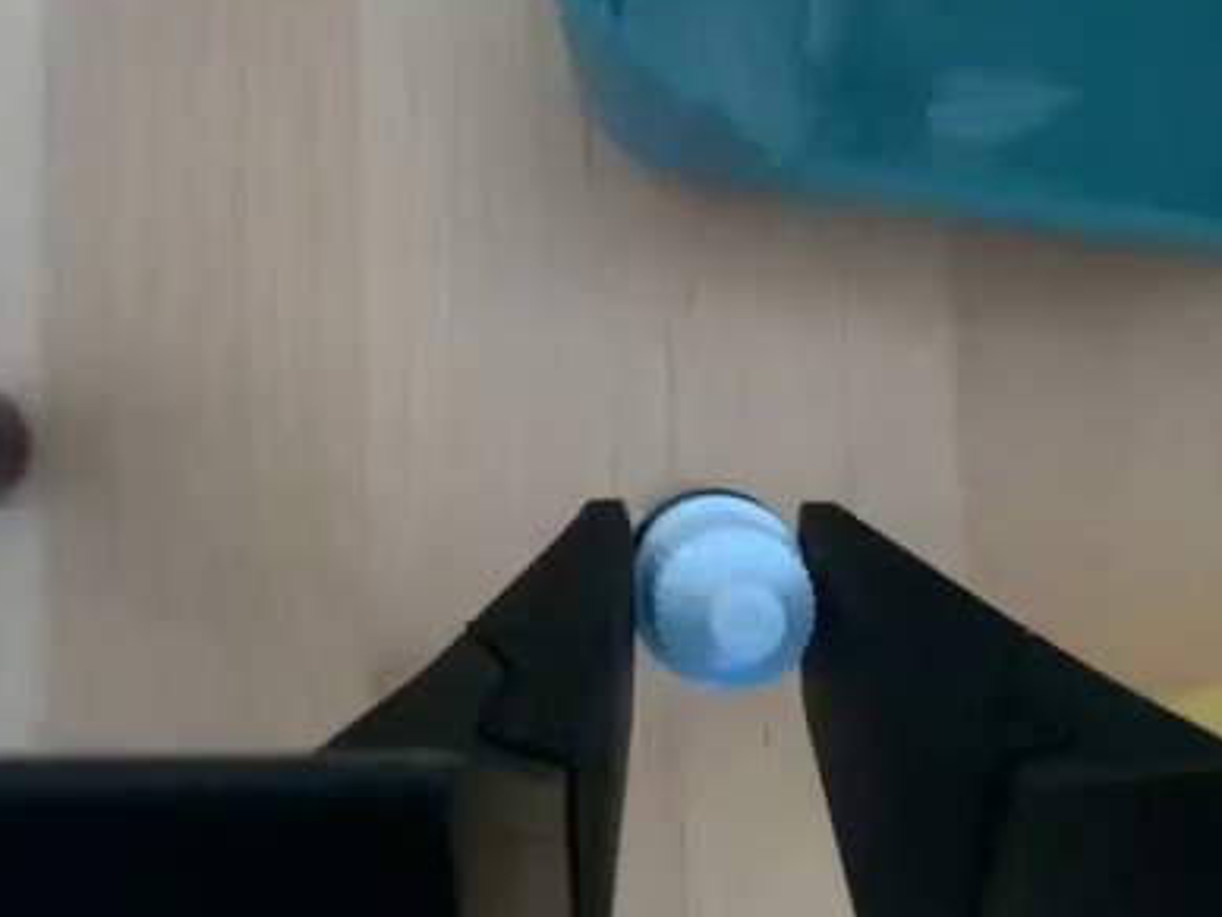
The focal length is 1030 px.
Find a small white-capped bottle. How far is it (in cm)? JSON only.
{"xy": [719, 587], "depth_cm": 8.8}
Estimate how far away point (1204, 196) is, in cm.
17.0
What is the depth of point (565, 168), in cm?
16.3
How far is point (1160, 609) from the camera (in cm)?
16.9
